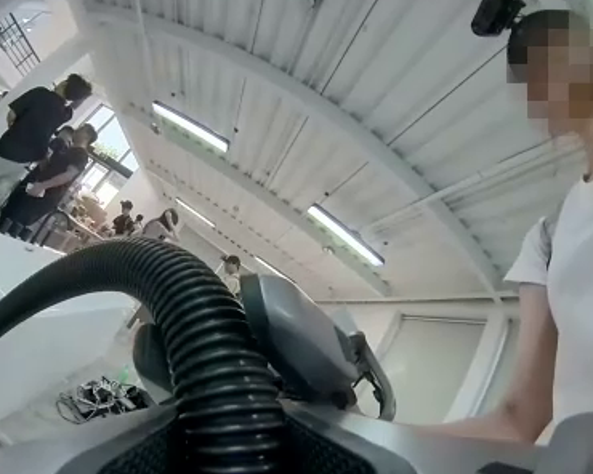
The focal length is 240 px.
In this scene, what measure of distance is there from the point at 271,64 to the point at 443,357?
3.756 meters

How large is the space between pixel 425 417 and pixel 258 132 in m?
3.937

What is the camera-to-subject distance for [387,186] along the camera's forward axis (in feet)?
8.576

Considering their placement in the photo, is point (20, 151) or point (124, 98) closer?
point (20, 151)

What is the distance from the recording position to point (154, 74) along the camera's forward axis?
2.634 m

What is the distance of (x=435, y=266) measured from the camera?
312.9 centimetres

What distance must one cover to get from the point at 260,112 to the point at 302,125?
501 mm

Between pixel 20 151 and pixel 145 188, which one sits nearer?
pixel 20 151

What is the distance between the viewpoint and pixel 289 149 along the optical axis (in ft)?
9.594

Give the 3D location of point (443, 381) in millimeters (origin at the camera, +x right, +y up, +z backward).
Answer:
(1905, -1641, -2585)

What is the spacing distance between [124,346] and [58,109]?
7.855 ft

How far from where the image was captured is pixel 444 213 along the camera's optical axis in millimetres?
2309

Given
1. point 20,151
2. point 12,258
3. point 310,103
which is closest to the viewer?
point 12,258

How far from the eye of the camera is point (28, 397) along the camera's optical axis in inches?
18.98

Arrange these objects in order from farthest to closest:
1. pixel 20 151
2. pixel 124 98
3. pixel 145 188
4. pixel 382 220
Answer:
pixel 145 188 → pixel 124 98 → pixel 382 220 → pixel 20 151

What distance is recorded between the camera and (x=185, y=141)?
3577 millimetres

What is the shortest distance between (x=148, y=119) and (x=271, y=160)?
7.510 ft

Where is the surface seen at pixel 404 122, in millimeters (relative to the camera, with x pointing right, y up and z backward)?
(893, 931, -1968)

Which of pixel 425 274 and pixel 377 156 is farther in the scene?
pixel 425 274

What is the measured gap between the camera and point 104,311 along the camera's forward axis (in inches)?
40.86

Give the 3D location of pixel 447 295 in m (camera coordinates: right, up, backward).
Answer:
(2.084, -0.699, -3.163)

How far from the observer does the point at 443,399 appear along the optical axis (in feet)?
7.883

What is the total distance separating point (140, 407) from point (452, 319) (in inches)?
146.90
